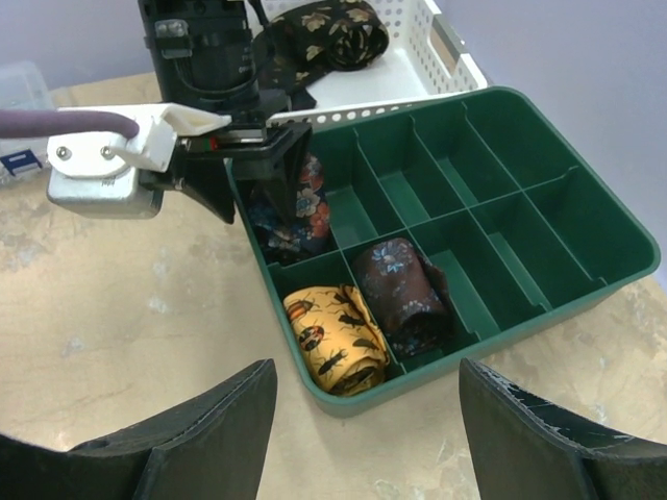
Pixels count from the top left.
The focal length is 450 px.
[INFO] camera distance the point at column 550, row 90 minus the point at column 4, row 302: 11.1 centimeters
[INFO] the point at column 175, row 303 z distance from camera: 40.8 centimeters
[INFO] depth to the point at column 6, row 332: 39.2 centimeters
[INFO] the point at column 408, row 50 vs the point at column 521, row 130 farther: the point at column 408, row 50
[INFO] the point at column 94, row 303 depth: 40.8 centimeters
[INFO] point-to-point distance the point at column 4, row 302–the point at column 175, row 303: 14.2 centimeters
